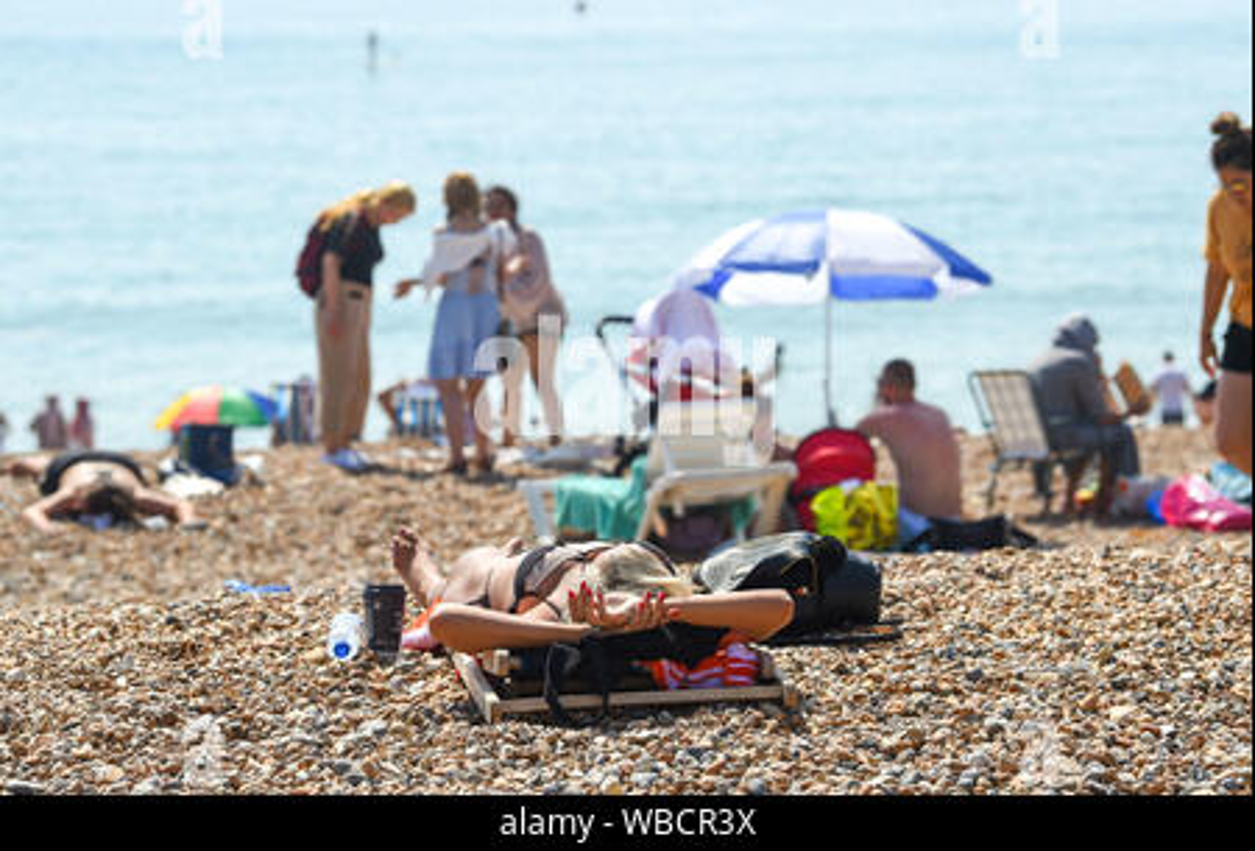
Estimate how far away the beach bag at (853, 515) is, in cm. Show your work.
Opposite edges: (810, 512), (898, 512)
Physical span ~ 36.3 cm
Span in pixels = 898 - 810 = 88 px
Focal length ~ 3880 px
Distance from the camera = focal length * physical span / span in pixels = 3880 * 36.3 / 88 = 1600.5 cm
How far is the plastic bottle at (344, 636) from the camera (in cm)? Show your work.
Opposite edges: (344, 611), (344, 661)
Physical span ~ 13.7 cm
Span in pixels = 661 - 611 = 50 px
Distance from the camera = focal length * physical span / span in pixels = 3880 * 13.7 / 50 = 1063.1 cm
